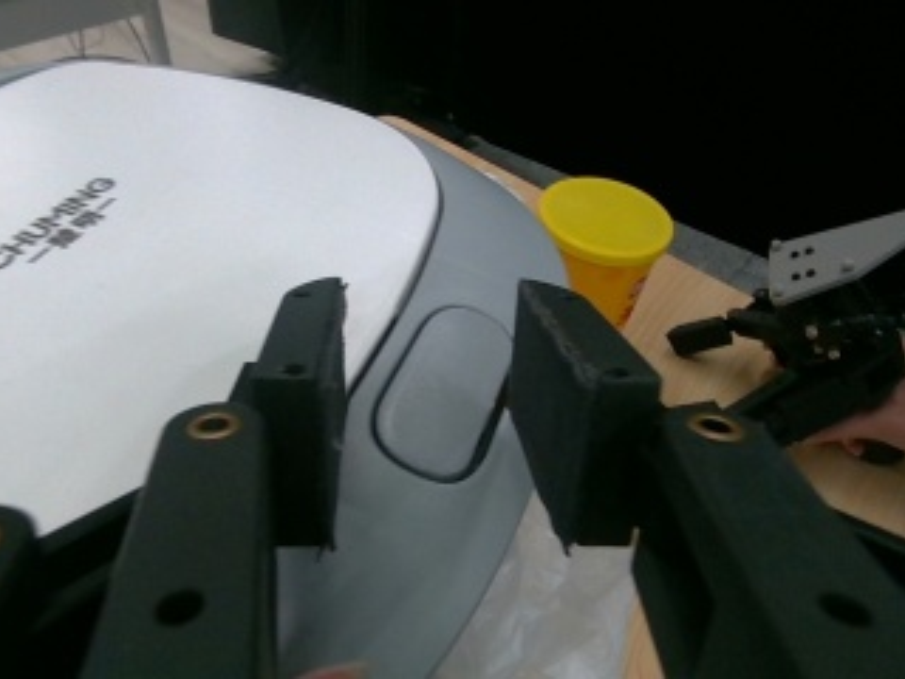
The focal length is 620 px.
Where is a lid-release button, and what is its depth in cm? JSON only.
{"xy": [442, 386], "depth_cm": 11.8}
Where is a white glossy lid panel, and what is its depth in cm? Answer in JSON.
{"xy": [49, 284], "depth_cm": 12.8}
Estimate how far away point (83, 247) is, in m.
0.136
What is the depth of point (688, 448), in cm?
6.9
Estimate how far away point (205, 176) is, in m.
0.157
